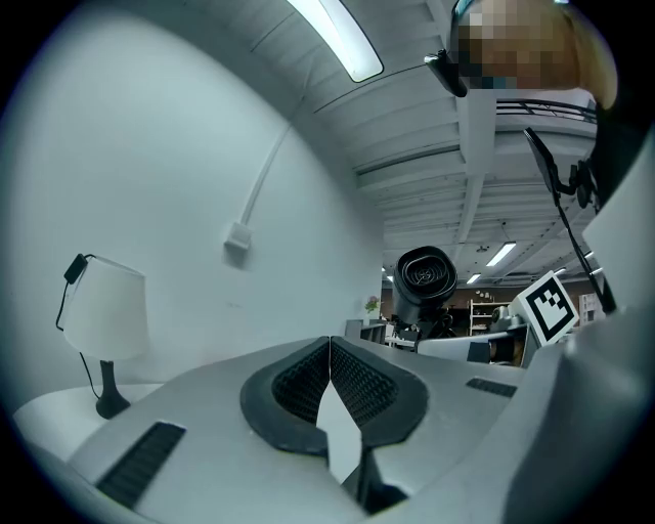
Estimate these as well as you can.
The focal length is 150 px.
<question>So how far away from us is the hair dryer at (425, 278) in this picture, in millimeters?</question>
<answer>roughly 146 mm</answer>
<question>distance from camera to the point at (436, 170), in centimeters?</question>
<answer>roughly 115.4 cm</answer>
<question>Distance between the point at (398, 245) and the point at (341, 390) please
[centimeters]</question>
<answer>roughly 355.7 cm</answer>
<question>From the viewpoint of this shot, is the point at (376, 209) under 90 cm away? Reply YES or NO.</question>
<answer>NO</answer>
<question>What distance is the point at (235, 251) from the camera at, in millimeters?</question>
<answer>roughly 563 mm</answer>
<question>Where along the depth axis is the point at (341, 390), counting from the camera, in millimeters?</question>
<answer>roughly 85 mm</answer>
